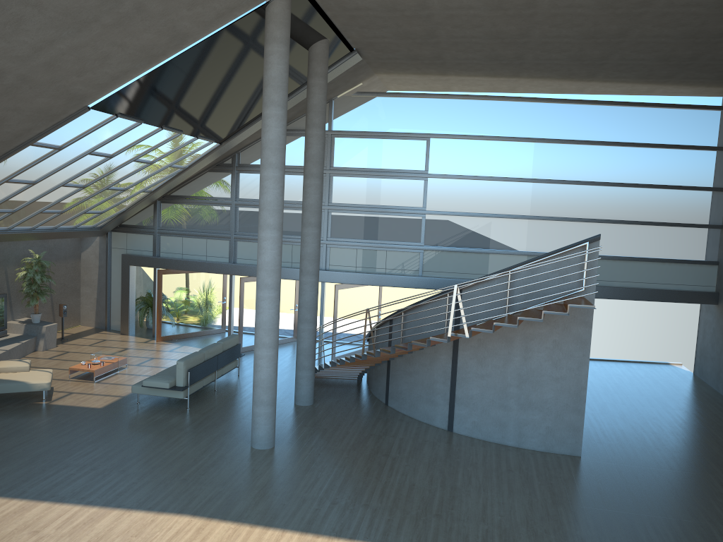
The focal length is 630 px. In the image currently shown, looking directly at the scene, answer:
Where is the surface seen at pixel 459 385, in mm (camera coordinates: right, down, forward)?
(1711, 2007, 10953)

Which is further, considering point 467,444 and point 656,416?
point 656,416

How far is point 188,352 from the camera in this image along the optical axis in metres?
16.0

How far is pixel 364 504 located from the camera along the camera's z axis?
819cm

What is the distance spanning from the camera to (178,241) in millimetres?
17053

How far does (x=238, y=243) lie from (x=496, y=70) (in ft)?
25.3

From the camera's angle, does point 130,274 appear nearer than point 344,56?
No

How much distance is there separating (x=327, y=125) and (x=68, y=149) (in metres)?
6.46

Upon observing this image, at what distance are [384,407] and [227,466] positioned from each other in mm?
3951

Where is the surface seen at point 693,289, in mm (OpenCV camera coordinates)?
(8155, 459, 15371)

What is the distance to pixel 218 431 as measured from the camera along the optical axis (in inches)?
415

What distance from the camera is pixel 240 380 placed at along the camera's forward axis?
13.7m

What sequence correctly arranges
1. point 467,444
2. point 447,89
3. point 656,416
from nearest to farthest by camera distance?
point 467,444 → point 656,416 → point 447,89

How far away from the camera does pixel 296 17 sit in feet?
33.2

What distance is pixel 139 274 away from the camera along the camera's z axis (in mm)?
19734

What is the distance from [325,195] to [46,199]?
629 centimetres

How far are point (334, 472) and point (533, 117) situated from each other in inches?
395

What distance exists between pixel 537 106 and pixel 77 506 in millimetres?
12704

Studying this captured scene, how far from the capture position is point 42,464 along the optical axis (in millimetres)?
8916

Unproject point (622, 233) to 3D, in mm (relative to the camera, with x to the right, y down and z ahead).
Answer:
(6384, -924, 15322)

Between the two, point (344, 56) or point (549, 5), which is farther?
point (344, 56)

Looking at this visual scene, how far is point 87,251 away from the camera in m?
18.3

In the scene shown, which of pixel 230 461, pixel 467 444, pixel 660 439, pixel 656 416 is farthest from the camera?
pixel 656 416
